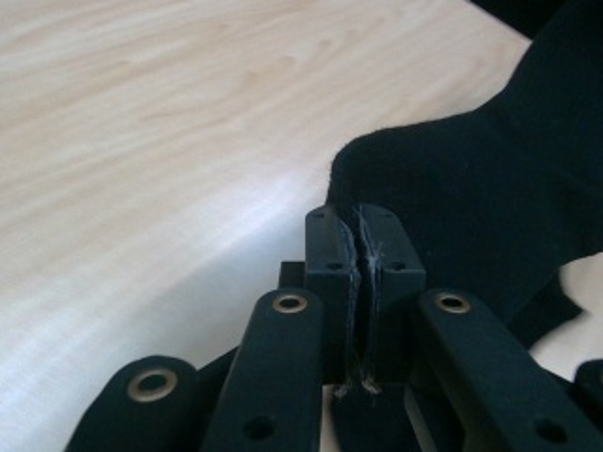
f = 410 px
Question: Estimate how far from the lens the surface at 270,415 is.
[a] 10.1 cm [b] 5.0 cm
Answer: [b] 5.0 cm

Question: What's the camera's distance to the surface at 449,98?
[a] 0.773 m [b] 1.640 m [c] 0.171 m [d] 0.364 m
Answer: [d] 0.364 m

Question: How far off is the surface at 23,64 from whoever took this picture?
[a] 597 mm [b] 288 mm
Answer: [b] 288 mm

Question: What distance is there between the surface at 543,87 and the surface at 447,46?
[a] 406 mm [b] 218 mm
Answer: [b] 218 mm

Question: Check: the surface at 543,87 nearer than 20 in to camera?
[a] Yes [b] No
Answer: [a] Yes

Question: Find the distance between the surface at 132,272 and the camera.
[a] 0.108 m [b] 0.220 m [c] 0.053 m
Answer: [b] 0.220 m

